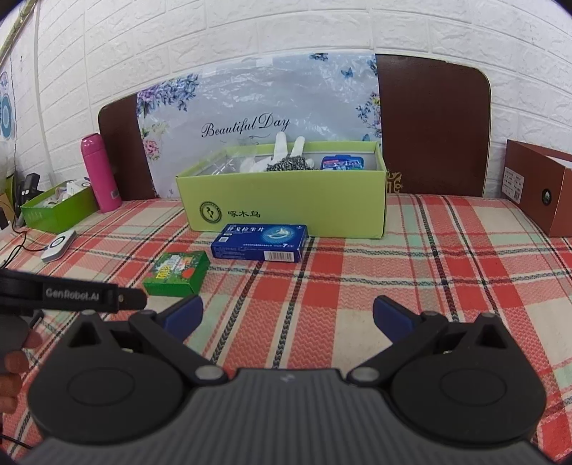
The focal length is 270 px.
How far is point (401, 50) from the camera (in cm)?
34.3
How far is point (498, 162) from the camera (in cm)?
37.9
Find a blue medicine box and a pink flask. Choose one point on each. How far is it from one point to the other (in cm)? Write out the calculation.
Blue medicine box: pixel (260, 242), depth ≈ 30.6 cm
Pink flask: pixel (101, 172), depth ≈ 50.9 cm
Offset in the image plane ≈ 43.5 cm
Depth offset = 50.9 − 30.6 = 20.3 cm
Total distance = √(offset in the image plane² + depth offset²) = √(43.5² + 20.3²) = 48.0 cm
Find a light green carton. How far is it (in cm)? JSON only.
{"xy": [286, 206], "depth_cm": 32.4}
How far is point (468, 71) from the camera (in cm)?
30.9
